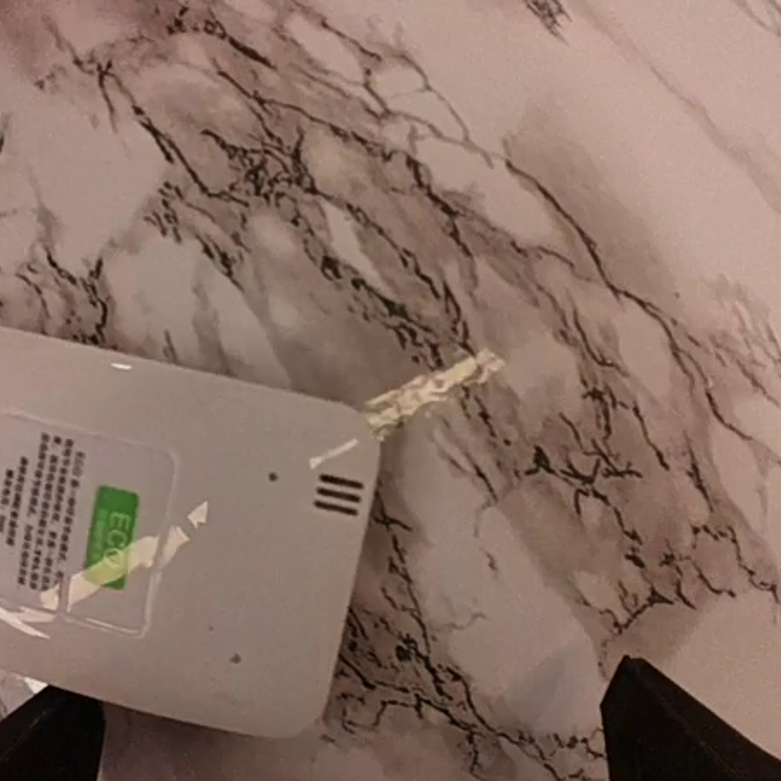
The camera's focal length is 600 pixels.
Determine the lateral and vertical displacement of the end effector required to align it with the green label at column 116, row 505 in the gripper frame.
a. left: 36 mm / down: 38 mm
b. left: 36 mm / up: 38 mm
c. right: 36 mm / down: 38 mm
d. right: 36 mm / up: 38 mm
b.
